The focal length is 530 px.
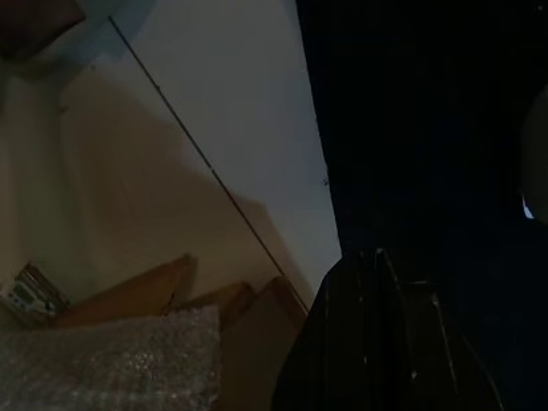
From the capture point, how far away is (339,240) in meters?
0.68

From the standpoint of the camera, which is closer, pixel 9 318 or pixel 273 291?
pixel 273 291

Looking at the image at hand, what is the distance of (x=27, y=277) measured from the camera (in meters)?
0.77

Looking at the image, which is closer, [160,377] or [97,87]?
[160,377]

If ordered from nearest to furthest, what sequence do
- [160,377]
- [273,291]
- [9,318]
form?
[160,377]
[273,291]
[9,318]

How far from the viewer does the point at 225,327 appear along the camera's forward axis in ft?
1.79

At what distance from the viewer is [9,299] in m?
0.77

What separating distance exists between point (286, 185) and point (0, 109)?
378 mm

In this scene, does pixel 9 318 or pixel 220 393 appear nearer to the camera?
pixel 220 393

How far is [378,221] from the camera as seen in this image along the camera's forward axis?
658 millimetres

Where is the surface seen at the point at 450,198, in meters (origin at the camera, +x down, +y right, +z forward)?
(-0.008, 0.214, 0.626)

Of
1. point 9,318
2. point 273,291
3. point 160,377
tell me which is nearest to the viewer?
point 160,377

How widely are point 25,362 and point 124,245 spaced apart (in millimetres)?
285

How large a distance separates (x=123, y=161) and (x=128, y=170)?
13 millimetres

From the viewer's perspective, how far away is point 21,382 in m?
0.44

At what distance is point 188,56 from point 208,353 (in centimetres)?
35.2

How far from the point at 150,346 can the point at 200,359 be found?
46 mm

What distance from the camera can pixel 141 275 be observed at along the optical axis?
0.73m

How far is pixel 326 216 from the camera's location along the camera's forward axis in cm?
67.7

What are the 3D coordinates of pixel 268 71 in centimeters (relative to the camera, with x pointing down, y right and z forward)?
(-15.9, -0.5, 63.2)

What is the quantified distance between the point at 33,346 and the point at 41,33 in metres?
0.35

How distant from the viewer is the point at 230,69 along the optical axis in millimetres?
641

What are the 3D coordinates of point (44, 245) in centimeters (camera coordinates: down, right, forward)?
(5.5, -31.3, 76.6)
